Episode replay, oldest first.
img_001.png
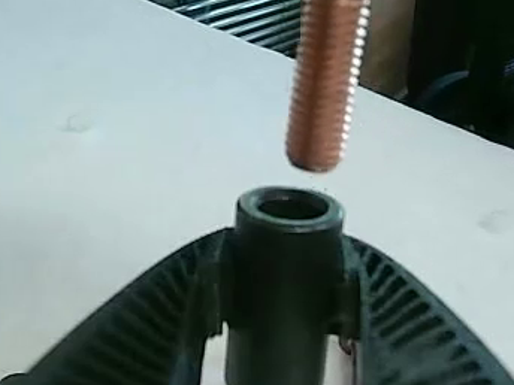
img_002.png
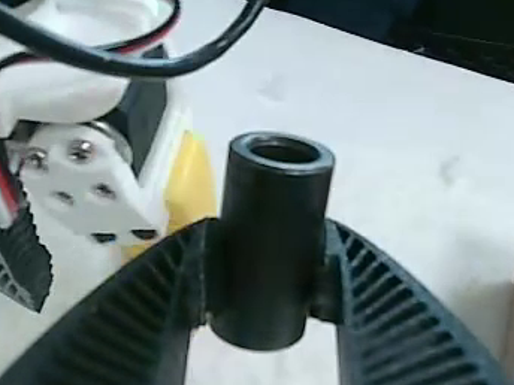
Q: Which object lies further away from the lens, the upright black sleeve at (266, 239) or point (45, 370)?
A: the upright black sleeve at (266, 239)
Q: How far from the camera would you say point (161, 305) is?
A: 0.105 m
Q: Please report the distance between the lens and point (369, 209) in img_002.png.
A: 0.330 m
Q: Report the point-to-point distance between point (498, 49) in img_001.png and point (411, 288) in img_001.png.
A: 0.550 m
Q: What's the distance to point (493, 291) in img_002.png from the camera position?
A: 0.299 m
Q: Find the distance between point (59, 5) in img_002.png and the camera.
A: 0.143 m
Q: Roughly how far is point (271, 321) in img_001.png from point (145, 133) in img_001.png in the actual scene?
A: 0.314 m
